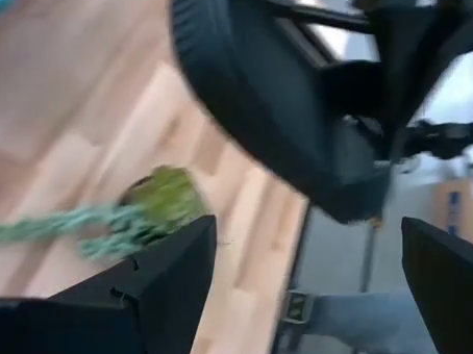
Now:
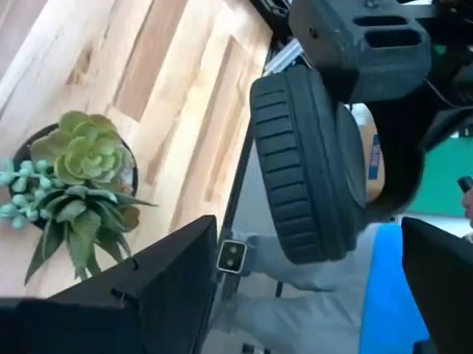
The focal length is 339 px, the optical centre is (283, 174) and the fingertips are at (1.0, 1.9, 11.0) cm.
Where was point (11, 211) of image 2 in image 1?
[111, 245]
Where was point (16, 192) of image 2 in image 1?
[115, 230]
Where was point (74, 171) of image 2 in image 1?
[159, 214]
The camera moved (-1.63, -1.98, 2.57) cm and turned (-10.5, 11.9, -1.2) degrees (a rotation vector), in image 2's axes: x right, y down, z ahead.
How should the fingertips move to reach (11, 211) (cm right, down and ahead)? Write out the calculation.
In image 1: (111, 245)
Lens distortion: small
Without the rotation = (111, 245) rotated by (10.5, -11.9, 1.2) degrees = (15, 182)
Parallax in y = 182 - 211 = -29 px
Pixels from centre = 182 - 174 = 8 px
Depth = (focal length * move down - pixels from centre * move ahead) / parallax = (339 * (-1.98) - 8 * 2.57) / (-29) = (-671.22 - 20.56) / (-29) = -691.78 / (-29) = 23.9 cm
Right of the camera: about -19.4 cm
Down from the camera: about 2.7 cm
Offset = (right, down, depth) - fingertips = (-19.4, 2.7, 23.9) - (1.0, 1.9, 11.0) = (-20.4, 0.8, 12.9) cm
Would closing now pinch that exact spot? no
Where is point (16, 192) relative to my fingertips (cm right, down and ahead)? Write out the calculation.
In image 1: (115, 230)
Lens distortion: small
Without the rotation = (115, 230) rotated by (10.5, -11.9, 1.2) degrees = (18, 166)
Parallax in y = 166 - 192 = -26 px
Pixels from centre = 166 - 174 = -8 px
Depth = (focal length * move down - pixels from centre * move ahead) / parallax = (339 * (-1.98) - (-8) * 2.57) / (-26) = (-671.22 - (-20.56)) / (-26) = -650.66 / (-26) = 25.0 cm
Right of the camera: about -20.0 cm
Down from the camera: about 1.3 cm
Offset = (right, down, depth) - fingertips = (-20.0, 1.3, 25.0) - (1.0, 1.9, 11.0) = (-21.0, -0.6, 14.0) cm
Would closing now pinch that exact spot? no
